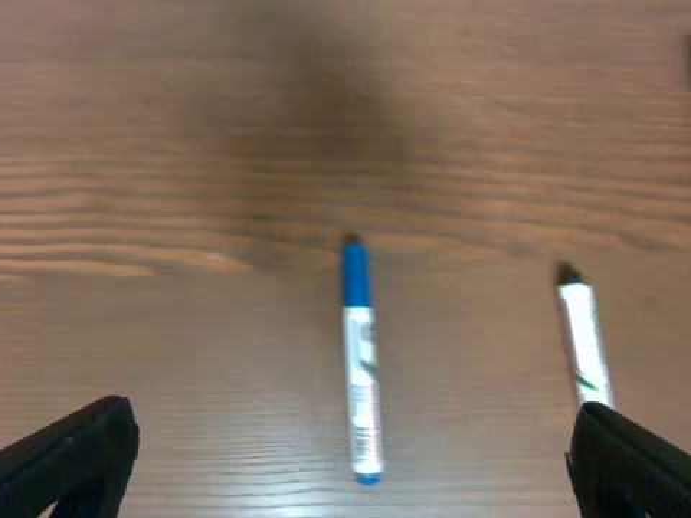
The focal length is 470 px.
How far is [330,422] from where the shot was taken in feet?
0.92

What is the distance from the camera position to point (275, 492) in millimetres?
273

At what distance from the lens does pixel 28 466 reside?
0.07 m

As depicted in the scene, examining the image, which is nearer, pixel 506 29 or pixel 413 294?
pixel 413 294

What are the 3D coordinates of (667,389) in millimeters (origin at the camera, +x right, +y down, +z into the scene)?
(204, 83, 292)

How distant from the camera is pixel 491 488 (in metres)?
0.28

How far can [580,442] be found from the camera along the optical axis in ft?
0.30

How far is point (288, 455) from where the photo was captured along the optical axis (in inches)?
10.90

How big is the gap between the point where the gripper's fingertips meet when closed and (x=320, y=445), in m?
0.20

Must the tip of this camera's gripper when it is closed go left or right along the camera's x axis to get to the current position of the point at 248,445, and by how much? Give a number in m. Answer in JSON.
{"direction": "left", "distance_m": 0.057}

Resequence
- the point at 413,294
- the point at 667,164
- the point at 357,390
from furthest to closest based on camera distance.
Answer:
the point at 667,164, the point at 413,294, the point at 357,390

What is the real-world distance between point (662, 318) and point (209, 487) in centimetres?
30.2

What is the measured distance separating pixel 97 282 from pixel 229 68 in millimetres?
164

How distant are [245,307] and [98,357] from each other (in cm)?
9.3

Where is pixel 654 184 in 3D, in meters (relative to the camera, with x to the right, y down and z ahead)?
(0.210, -0.050, 0.313)

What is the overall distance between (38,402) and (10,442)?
0.087 feet

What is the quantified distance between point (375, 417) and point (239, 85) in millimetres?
230

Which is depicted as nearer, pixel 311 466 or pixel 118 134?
pixel 311 466

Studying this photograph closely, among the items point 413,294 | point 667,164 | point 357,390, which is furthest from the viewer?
point 667,164

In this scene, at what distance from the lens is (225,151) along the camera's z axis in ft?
1.00

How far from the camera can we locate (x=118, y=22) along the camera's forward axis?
1.042ft

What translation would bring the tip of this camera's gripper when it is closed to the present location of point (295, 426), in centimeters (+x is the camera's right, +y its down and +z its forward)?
(-2.9, 6.6, 18.4)

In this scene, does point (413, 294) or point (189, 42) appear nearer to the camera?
point (413, 294)

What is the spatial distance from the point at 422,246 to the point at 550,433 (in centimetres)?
14.0

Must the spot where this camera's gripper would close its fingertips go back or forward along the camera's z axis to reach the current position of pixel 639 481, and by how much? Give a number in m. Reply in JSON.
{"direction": "back", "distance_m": 0.021}

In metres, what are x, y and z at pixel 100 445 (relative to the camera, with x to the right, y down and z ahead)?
(-0.046, 0.035, 0.087)

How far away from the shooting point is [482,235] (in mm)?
303
